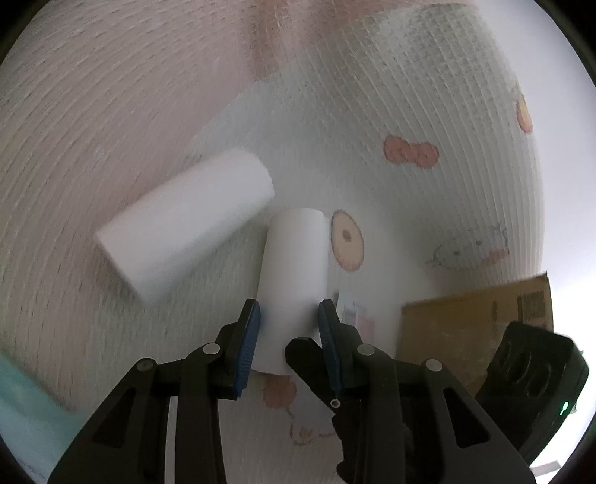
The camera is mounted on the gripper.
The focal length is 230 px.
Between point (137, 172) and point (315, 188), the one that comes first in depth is point (137, 172).
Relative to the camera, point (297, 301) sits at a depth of 13 cm.
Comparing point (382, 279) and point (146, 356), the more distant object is point (382, 279).
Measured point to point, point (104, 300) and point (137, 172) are 8 cm apart.
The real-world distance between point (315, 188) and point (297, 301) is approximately 13 cm.
